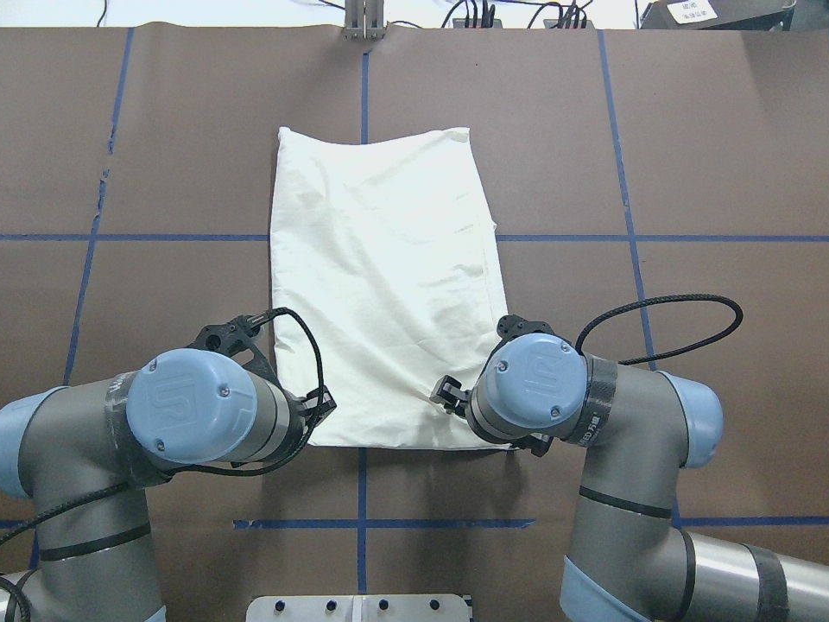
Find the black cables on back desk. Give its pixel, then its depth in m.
(474, 10), 1.138 m
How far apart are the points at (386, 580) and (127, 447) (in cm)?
43.3
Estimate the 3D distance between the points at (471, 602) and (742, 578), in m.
0.335
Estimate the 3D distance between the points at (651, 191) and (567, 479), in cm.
46.6
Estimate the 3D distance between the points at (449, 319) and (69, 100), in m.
0.710
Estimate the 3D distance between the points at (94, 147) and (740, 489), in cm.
104.7
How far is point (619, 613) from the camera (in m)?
0.477
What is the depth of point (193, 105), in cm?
98.0
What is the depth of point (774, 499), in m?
0.776
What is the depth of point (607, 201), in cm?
93.1
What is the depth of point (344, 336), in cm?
82.1
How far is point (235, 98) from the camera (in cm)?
98.5
